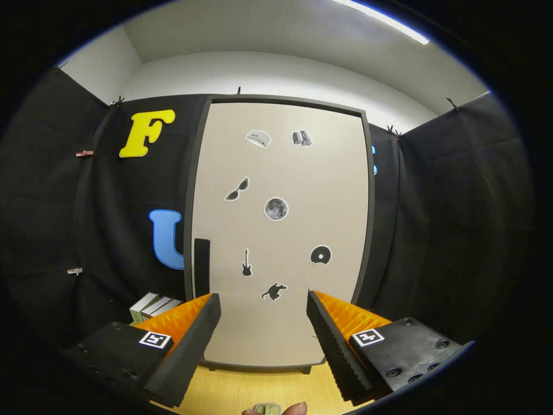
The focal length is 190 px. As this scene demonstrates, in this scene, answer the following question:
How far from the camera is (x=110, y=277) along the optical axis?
0.65 m

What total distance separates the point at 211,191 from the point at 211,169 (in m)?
0.05

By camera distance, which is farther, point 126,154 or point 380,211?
point 380,211

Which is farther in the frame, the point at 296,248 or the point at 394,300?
the point at 394,300

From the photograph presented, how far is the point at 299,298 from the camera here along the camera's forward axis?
1.125 ft

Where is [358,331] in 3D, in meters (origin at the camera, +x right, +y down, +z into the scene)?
(0.049, 0.079, 0.077)

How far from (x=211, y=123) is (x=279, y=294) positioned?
0.43 meters

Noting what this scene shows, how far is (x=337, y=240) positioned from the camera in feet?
1.15

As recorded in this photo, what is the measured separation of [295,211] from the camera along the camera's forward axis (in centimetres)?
35.0

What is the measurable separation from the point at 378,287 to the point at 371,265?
0.21 meters

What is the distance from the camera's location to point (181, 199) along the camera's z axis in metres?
0.77

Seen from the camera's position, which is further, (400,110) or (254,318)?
(400,110)

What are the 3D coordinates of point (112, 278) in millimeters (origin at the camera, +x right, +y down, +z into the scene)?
(-881, 433, 654)

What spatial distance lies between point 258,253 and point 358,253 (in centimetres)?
20.0

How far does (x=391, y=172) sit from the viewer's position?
102.2cm

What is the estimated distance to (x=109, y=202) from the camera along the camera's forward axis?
2.228 feet

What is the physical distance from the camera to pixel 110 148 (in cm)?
68.6

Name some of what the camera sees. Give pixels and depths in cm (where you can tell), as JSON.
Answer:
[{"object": "wooden bench", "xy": [247, 392]}, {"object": "dark vertical handle", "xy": [201, 266], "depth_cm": 32.9}, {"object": "cabinet", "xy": [280, 230], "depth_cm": 34.7}]
